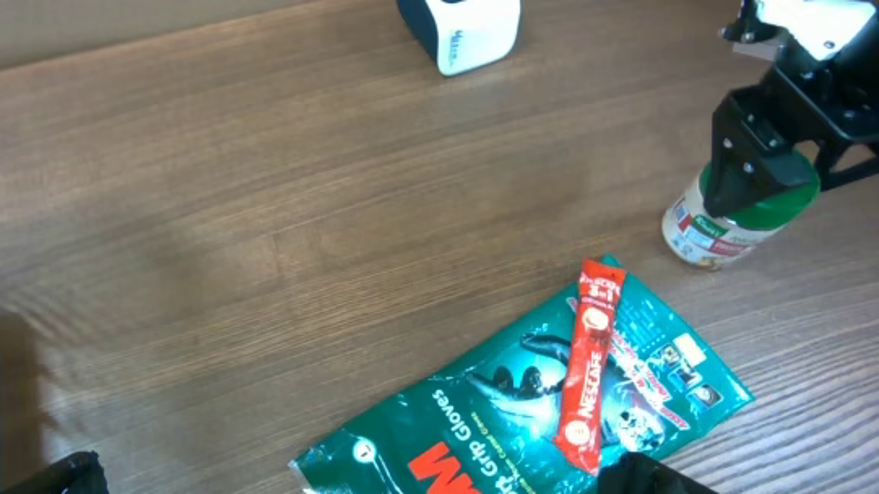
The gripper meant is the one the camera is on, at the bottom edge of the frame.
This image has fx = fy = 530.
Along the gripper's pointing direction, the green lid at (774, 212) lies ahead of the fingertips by 25.9 centimetres.
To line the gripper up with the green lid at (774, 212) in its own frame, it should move 26.9 centimetres right and 3.0 centimetres down.
